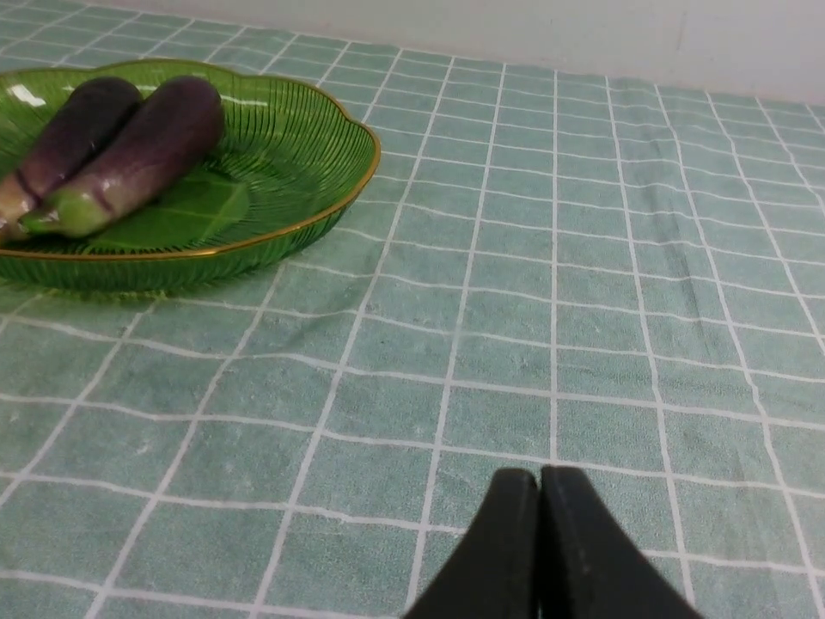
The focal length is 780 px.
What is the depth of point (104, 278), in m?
0.34
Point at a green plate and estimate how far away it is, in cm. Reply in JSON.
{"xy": [254, 205], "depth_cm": 45.6}
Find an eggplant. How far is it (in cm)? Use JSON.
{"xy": [98, 108], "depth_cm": 43.9}
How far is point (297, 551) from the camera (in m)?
0.27
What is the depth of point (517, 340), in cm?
38.4
